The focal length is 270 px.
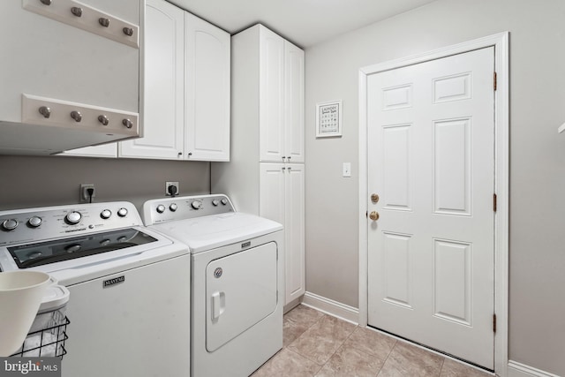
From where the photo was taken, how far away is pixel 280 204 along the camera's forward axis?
7.55 feet

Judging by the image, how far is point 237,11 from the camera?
77.6 inches

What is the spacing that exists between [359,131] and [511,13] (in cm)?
112

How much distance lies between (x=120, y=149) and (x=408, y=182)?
1980mm

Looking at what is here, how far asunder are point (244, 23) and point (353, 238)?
196 cm

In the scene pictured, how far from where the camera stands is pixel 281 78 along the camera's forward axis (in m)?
2.30

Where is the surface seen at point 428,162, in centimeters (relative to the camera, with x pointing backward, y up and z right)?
(-192, 18, 104)

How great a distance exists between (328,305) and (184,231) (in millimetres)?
1541

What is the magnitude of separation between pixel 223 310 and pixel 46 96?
1.27 meters

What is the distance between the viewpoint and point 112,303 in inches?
43.1

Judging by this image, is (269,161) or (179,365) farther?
(269,161)

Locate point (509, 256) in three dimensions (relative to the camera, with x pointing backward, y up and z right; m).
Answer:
(-1.66, -0.42, 1.40)

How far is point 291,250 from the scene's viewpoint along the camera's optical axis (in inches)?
96.0

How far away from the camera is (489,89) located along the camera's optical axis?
5.55ft

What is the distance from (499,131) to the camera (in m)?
1.66

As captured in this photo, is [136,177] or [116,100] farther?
[136,177]

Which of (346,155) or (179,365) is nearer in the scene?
(179,365)

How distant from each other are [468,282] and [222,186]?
1.97 meters

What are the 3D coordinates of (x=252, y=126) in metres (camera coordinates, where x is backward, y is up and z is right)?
(-2.15, 0.49, -0.24)

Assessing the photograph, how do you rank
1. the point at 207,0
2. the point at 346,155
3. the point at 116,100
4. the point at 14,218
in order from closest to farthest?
the point at 116,100 < the point at 14,218 < the point at 207,0 < the point at 346,155

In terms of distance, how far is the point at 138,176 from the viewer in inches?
78.0

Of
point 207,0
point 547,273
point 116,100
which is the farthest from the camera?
point 207,0

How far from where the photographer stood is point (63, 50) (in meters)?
0.63
